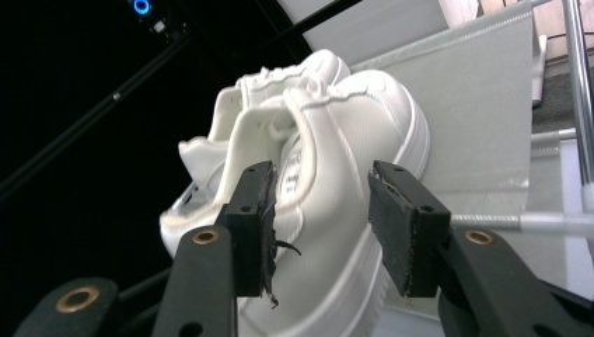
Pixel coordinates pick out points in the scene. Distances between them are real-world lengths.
The point at (27, 233) lies at a distance from the point at (419, 211) of about 1281 millimetres.
Of the point at (86, 160) and the point at (419, 211), the shallower in depth is the point at (419, 211).
Of the point at (533, 221) and the point at (519, 117), the more remote from the camera is the point at (519, 117).
By my estimate, the point at (27, 233) is 970 millimetres from the camera.
Along the camera's viewing axis, the point at (363, 308) is 148 millimetres out.
